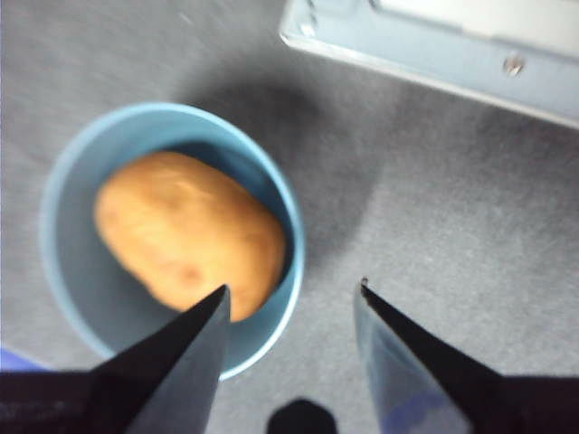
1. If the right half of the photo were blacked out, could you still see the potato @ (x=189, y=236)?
yes
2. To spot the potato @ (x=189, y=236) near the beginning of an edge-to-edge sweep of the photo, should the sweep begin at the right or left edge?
left
